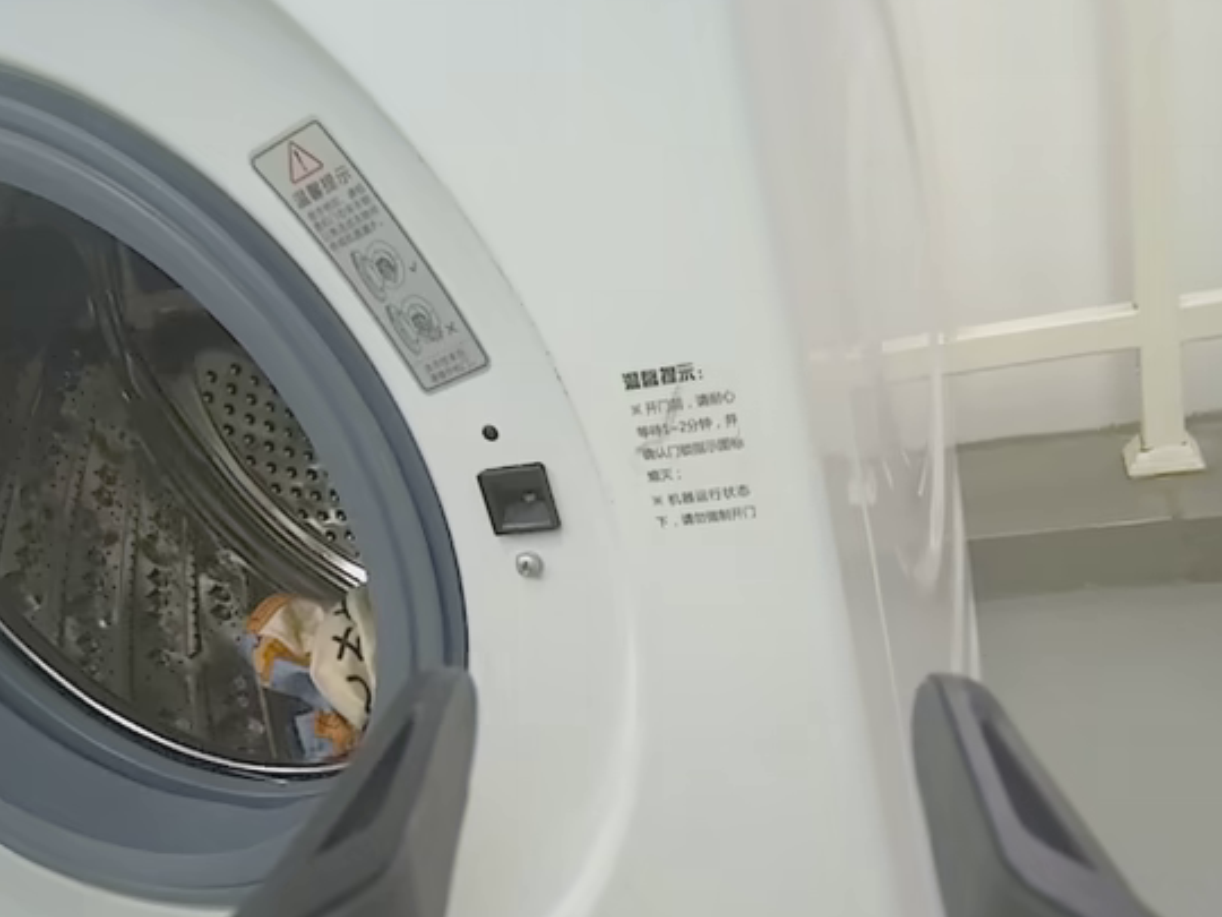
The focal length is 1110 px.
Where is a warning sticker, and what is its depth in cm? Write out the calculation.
Location: (306, 166)
Endpoints: (282, 135), (465, 374)
Size in pixels = √((465 - 282)² + (374 - 135)²) = 301 px
True size ≈ 8.3 cm
Depth = focal length × true size / size in pixels = 1110 × 8.3 / 301 = 30.6 cm
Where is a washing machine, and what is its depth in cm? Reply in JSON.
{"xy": [84, 182], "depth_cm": 32.5}
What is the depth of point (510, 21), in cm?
25.9
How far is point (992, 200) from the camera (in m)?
0.991
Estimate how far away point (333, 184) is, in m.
0.309
